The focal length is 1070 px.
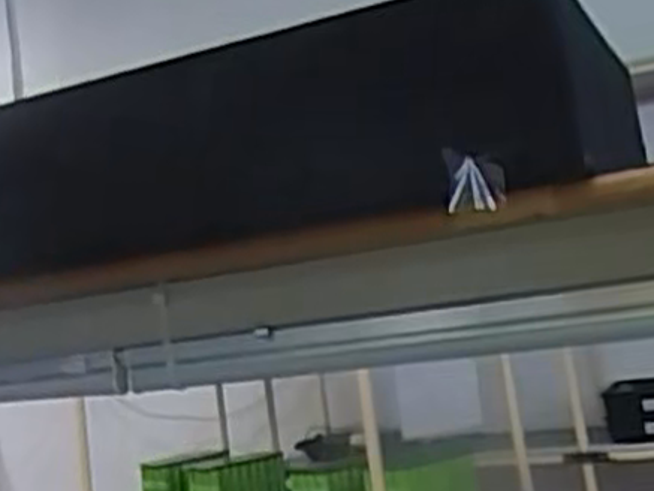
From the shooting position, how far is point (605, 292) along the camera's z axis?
62.2cm

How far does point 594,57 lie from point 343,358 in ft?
0.785

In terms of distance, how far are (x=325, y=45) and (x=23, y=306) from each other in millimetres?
311

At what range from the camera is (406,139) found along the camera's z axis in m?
0.644

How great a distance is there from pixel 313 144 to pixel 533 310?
16.1cm

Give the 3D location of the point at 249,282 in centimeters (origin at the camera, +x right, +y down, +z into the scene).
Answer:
(-5.1, 2.4, 70.5)

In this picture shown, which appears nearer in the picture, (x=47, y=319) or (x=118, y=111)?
(x=118, y=111)

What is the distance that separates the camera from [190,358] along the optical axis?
2.394 feet

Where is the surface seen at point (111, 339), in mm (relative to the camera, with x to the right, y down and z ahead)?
(-151, 66, 748)

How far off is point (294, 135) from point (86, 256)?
0.186m

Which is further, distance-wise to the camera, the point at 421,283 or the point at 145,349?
the point at 145,349

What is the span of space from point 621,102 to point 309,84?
177mm

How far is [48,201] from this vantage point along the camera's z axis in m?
0.726

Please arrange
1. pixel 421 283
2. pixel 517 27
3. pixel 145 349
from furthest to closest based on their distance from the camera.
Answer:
pixel 145 349 > pixel 421 283 > pixel 517 27

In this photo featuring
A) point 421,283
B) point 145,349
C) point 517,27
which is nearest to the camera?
point 517,27

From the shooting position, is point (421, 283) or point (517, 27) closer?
point (517, 27)

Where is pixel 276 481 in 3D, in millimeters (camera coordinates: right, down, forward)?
(-140, 623, 2904)

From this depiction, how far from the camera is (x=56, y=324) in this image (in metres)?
0.766

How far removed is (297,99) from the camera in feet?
2.114

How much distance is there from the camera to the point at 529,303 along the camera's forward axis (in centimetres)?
63.8

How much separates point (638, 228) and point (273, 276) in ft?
0.735

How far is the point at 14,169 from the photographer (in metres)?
0.724

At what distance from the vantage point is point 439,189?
24.18 inches
